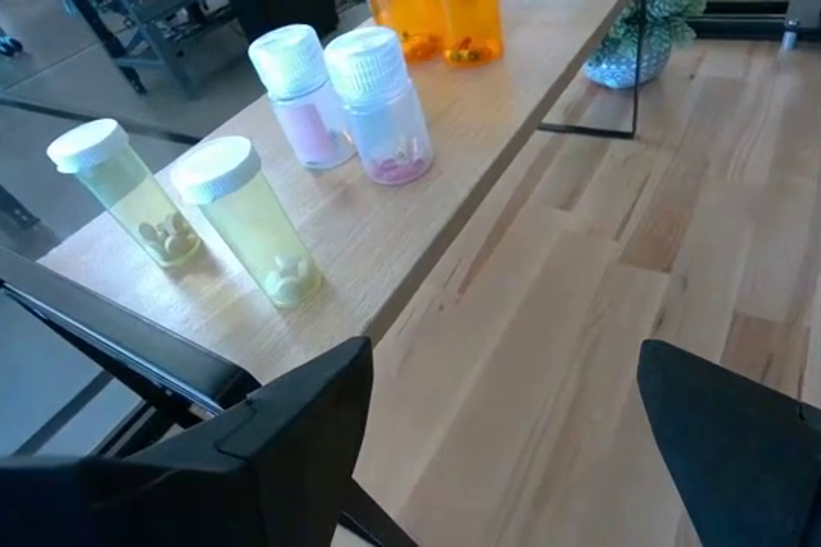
- If the column index for the white cap at column 88, row 145 were accidentally copied from the orange bottle at column 476, row 43, would it be too large or too small, with columns numbered left to right?
- Too large
- If you cut out the white cap at column 88, row 145 and the orange bottle at column 476, row 43 and pasted them in a row keeping their left-to-right order, which would be leftmost, the white cap at column 88, row 145 or the orange bottle at column 476, row 43?
- The white cap
